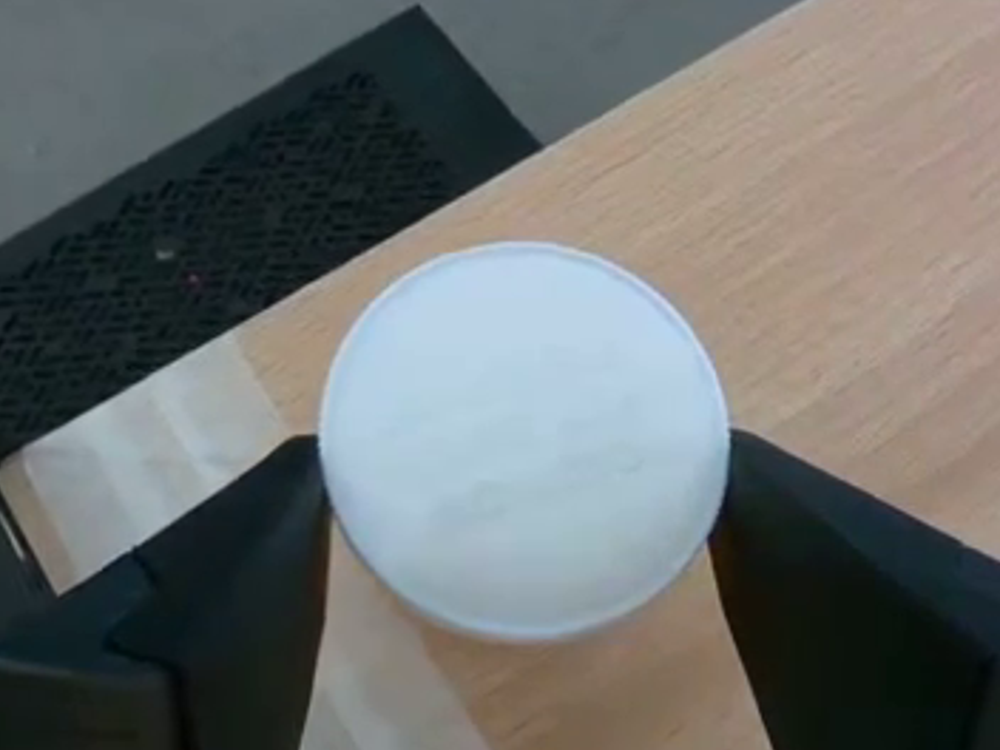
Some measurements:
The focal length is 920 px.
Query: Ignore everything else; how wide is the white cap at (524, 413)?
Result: Somewhere near 0.044 m.
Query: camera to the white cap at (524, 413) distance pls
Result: Estimated at 0.100 m.
